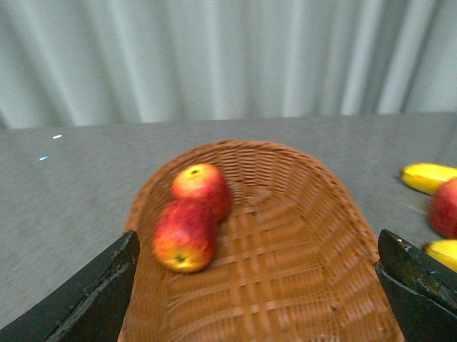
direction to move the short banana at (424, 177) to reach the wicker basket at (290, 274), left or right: left
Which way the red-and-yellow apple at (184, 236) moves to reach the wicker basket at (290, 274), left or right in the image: right.
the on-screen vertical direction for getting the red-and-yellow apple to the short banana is up
